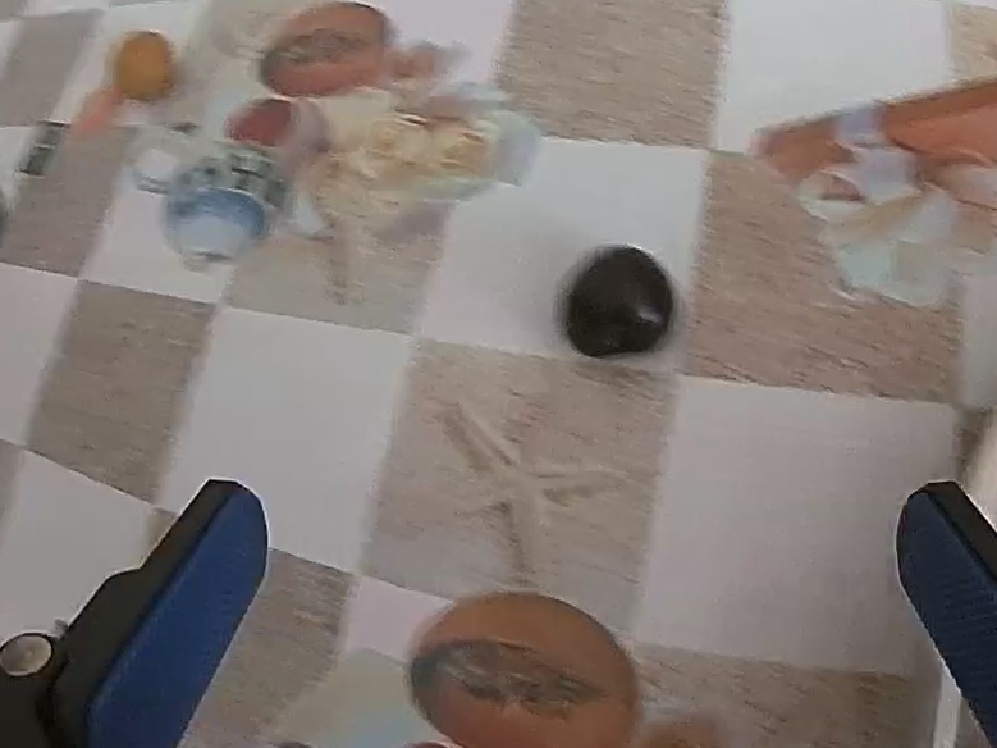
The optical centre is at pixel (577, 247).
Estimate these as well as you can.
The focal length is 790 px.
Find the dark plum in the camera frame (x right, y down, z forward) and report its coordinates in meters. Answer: (0.009, 0.007, 0.168)
